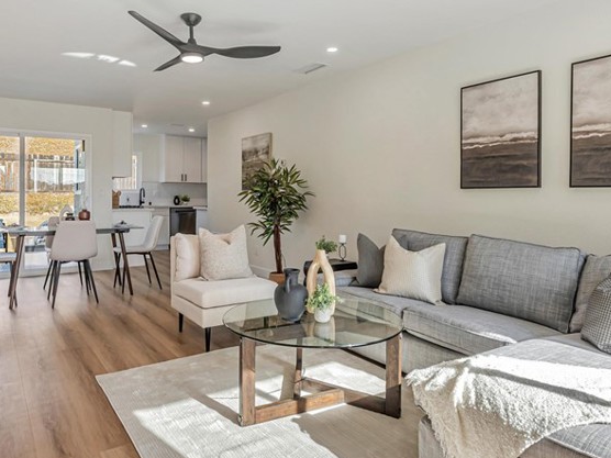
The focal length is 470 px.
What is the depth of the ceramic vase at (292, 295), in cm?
270.7
